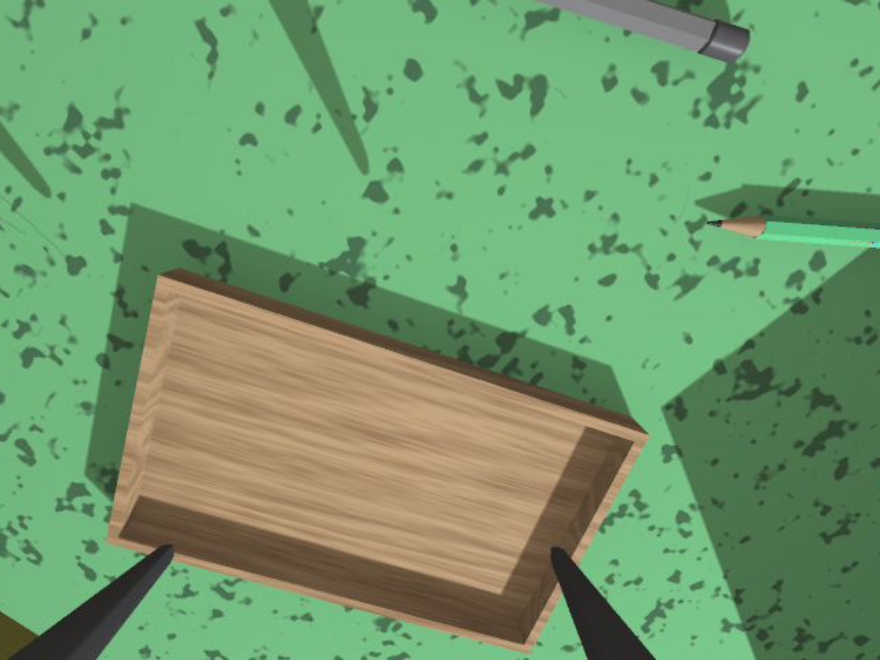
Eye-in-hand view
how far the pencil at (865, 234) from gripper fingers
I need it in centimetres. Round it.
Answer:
Around 18 cm
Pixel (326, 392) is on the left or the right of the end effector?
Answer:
Left
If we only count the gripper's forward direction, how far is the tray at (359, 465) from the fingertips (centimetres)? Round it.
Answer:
Around 5 cm
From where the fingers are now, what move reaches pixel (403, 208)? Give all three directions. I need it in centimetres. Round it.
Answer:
1 cm right, 9 cm up and 5 cm forward
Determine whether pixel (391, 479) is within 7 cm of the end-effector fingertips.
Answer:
Yes
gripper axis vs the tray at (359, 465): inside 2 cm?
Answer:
Yes
